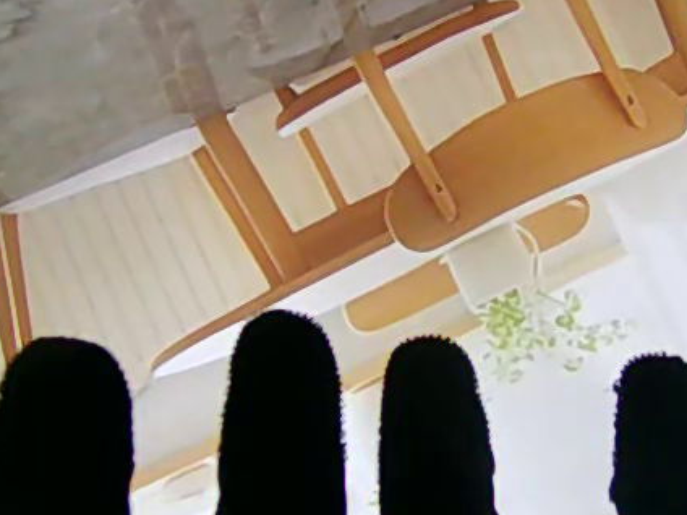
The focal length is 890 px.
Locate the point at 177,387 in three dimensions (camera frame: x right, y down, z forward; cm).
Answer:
(-8.9, 7.3, 51.3)

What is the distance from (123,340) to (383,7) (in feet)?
0.772

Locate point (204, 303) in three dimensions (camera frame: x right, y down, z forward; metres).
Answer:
(-0.074, 0.027, 0.516)

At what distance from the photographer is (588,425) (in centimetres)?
44.6

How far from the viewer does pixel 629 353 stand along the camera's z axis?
1.470 ft

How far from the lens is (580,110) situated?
1.576 ft

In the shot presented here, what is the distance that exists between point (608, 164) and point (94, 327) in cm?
30.1

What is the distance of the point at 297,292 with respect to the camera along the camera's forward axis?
505 mm

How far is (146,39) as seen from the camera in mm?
368

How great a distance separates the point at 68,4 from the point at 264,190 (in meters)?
0.220

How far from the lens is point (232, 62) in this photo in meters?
0.439

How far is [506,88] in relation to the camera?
1.623ft

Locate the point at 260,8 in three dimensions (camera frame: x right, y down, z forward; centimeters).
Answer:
(-3.2, -10.3, 38.3)

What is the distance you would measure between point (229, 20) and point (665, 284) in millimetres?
254

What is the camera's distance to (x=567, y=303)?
1.510 ft

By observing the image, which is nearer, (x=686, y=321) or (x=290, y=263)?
(x=686, y=321)

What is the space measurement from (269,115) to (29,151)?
13.3 centimetres

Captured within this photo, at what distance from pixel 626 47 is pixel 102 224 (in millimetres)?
314

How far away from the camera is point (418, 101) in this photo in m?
0.506
